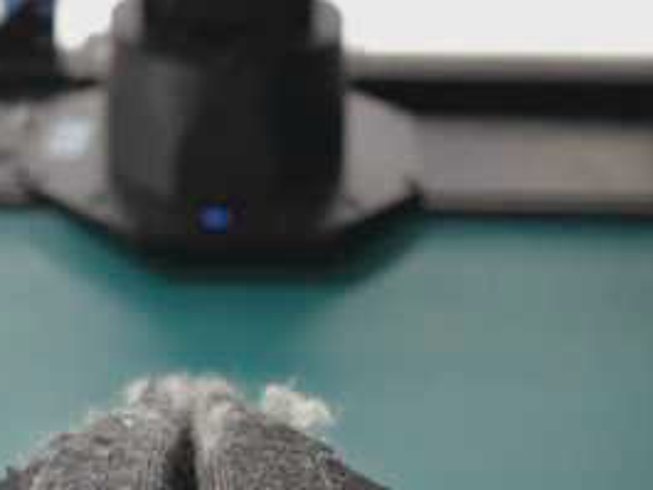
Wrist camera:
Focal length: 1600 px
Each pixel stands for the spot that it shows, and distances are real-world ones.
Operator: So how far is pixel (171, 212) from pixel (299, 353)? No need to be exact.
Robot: 15 centimeters
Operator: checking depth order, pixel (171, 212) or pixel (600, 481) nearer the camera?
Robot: pixel (600, 481)
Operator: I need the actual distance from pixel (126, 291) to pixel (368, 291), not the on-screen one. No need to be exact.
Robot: 12 centimeters
